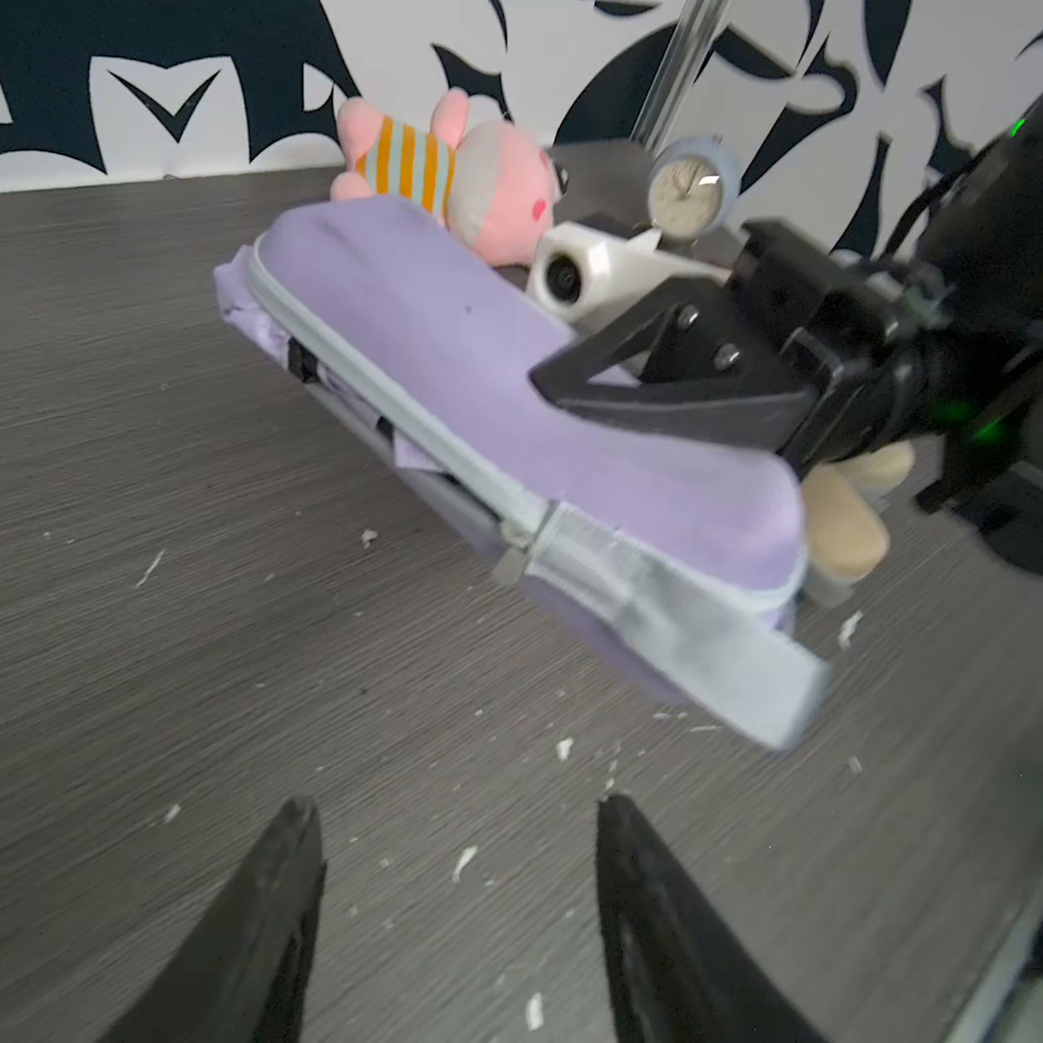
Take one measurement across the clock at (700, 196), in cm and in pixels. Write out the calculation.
Actual size: about 8.4 cm
Edge pixels: (660, 156), (723, 219)
Apparent size = sqrt((723 - 660)^2 + (219 - 156)^2) = 89 px
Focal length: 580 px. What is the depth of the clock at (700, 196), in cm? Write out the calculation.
Depth = focal length * actual size / apparent size = 580 * 8.4 / 89 = 54.7 cm
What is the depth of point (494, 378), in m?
0.169
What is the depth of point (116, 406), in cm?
36.2
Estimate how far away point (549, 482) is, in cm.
14.7
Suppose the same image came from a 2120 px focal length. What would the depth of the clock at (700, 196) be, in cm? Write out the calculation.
Depth = focal length * actual size / apparent size = 2120 * 8.4 / 89 = 200.1 cm
